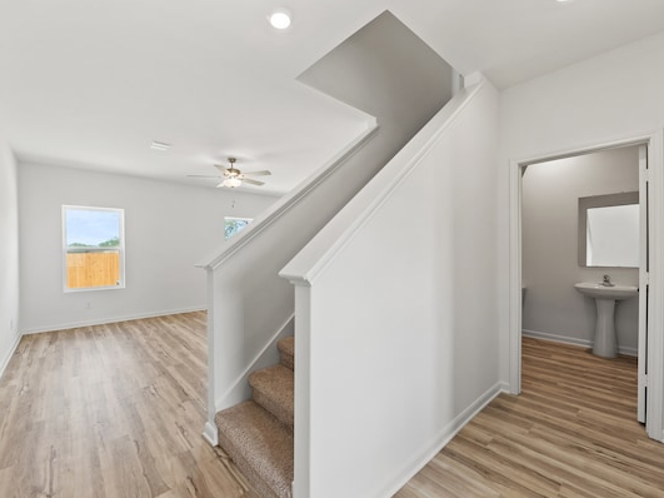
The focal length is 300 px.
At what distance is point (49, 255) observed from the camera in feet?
14.6

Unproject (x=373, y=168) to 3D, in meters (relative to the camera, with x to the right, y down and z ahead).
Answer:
(0.39, -0.79, 3.01)

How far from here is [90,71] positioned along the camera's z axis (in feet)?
7.28

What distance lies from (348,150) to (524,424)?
2505mm

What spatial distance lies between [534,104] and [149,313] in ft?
20.8

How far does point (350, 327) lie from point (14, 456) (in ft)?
7.47

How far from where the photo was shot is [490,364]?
2.53m

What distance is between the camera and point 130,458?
5.66 ft

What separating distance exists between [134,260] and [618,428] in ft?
21.5

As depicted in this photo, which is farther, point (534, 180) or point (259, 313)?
point (534, 180)

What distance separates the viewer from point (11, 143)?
138 inches

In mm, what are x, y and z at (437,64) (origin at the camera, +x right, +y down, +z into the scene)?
(1077, -1916, 3249)

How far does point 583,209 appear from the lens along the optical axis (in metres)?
3.98

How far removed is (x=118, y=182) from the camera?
16.8 ft

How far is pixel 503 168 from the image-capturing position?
2.66m

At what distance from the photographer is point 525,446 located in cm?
195

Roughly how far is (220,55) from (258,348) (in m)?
2.12

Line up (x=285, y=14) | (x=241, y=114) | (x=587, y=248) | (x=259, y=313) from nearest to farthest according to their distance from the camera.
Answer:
(x=285, y=14), (x=259, y=313), (x=241, y=114), (x=587, y=248)

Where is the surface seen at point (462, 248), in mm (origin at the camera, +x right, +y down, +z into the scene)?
(895, 0, 2157)

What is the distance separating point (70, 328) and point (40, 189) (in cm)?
223

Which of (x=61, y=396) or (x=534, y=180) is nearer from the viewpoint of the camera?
(x=61, y=396)

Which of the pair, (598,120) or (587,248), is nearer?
(598,120)

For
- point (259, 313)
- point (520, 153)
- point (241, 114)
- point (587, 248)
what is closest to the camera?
point (259, 313)
